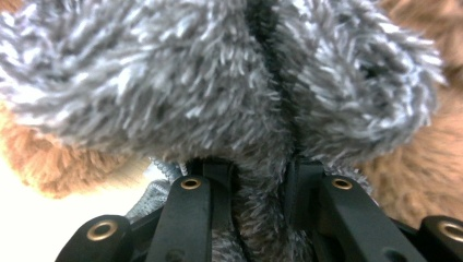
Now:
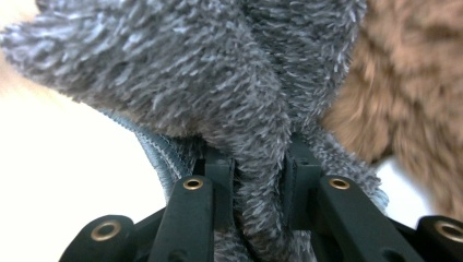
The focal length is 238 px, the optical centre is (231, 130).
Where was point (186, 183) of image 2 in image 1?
on the gripper
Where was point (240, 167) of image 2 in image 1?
moved
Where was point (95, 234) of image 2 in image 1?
on the gripper
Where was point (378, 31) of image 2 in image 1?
out of view
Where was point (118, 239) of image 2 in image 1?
on the gripper
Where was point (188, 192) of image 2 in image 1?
on the gripper
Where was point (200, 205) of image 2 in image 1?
on the gripper
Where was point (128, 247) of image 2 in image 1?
on the gripper
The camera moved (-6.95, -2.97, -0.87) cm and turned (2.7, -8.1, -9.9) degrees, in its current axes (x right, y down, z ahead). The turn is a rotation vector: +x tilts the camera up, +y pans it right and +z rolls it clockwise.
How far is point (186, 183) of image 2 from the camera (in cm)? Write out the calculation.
Same point in image 1: it moves with the camera, so can't triangulate
Estimated depth: about 7.0 cm
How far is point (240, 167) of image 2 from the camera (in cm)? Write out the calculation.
Same point in image 1: it moved, so can't triangulate
Estimated depth: about 8.1 cm
